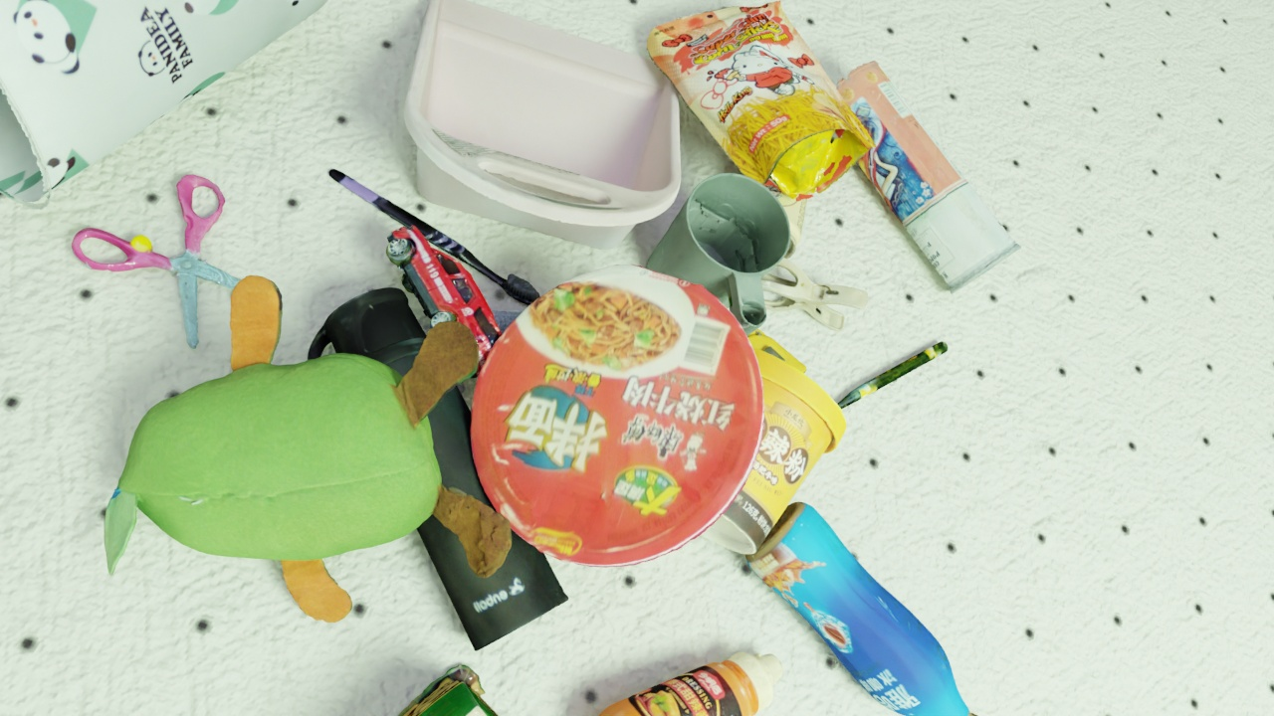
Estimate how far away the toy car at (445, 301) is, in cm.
63.6
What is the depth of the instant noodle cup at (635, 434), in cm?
59.3
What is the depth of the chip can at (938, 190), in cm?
82.9
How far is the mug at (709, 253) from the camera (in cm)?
70.8
